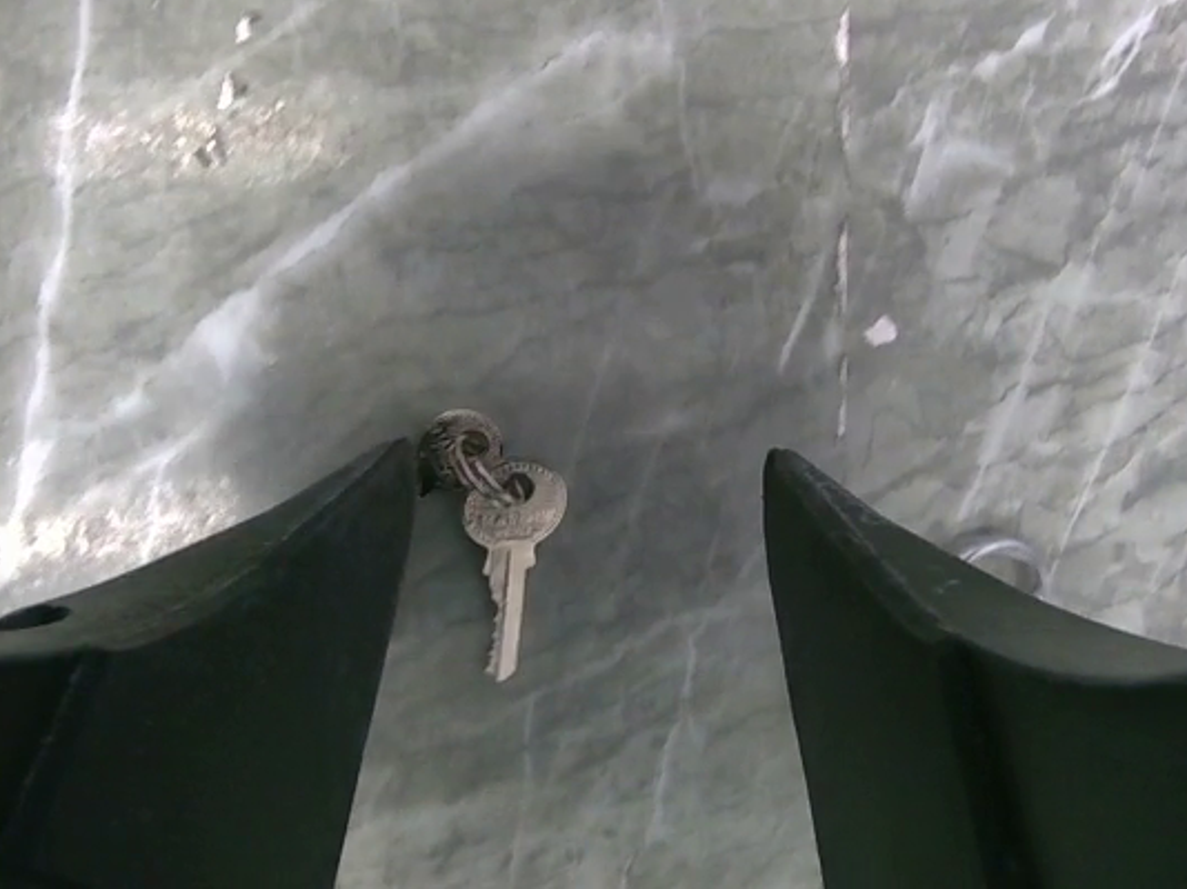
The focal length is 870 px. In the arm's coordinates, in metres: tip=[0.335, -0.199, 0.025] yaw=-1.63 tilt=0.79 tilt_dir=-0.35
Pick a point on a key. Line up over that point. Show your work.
Key: pixel (507, 532)
Where the gripper would land: (570, 446)
Gap right in the image ≈ -0.011 m
Gap up in the image ≈ -0.016 m
Image right, in the arm's axes = (cos(yaw), sin(yaw)) = (cos(-1.63), sin(-1.63)) = (-0.059, -0.998)
Image up, in the arm's axes = (-sin(yaw), cos(yaw)) = (0.998, -0.059)
Move = gap right × image right + gap up × image up = -0.011 × (-0.059, -0.998) + (-0.016) × (0.998, -0.059) = (-0.015, 0.012) m
Goal = tip + move = (0.335, -0.199) + (-0.015, 0.012) = (0.320, -0.187) m
Length of the move = √((-0.015)² + 0.012²) = 0.019 m
Lined up before moving (within 0.02 m)? 0.019 < 0.02, so yes
